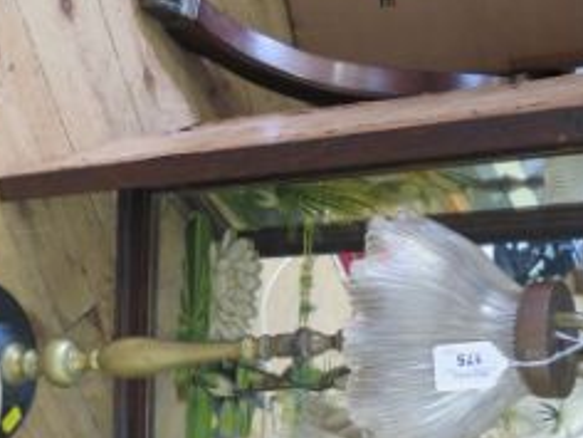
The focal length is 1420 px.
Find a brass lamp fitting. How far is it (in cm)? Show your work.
Position in the image: (151, 355)
Opposite edges: (1, 367), (342, 340)
Size in pixels = √((342 − 1)² + (367 − 340)²) = 342 px
True size ≈ 30.1 cm
Depth = focal length × true size ÷ size in pixels = 1420 × 30.1 ÷ 342 = 125.0 cm
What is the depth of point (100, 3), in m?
1.42
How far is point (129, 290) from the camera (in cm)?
135.3
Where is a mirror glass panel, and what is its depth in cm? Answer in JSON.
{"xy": [448, 322], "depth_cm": 113.8}
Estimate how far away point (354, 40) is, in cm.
174.6
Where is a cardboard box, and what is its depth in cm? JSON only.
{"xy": [455, 18], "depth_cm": 169.6}
